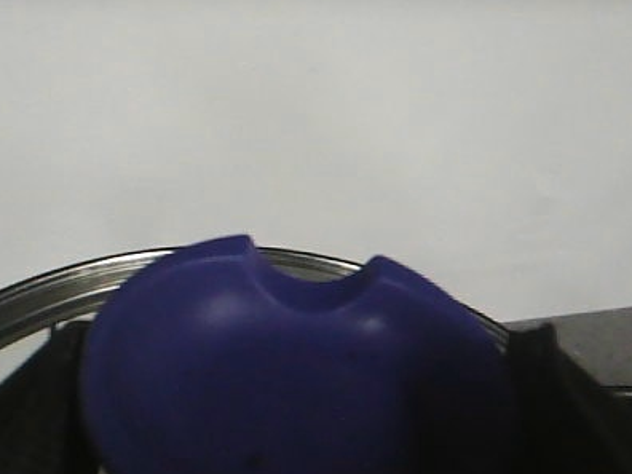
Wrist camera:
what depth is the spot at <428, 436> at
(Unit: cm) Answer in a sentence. In camera coordinates, the spot at <428, 436> has a depth of 10.7 centimeters.
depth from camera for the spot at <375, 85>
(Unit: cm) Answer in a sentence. The spot at <375, 85> has a depth from the camera of 41.5 centimeters.
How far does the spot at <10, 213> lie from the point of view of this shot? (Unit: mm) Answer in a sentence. The estimated depth of the spot at <10, 213> from the camera is 392 millimeters.
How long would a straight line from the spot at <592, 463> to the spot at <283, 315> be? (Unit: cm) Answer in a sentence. In the real scene, the spot at <592, 463> and the spot at <283, 315> are separated by 4.5 centimeters, point to point.
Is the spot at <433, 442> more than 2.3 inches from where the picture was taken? yes
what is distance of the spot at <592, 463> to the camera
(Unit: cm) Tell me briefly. The depth of the spot at <592, 463> is 8.7 centimeters.
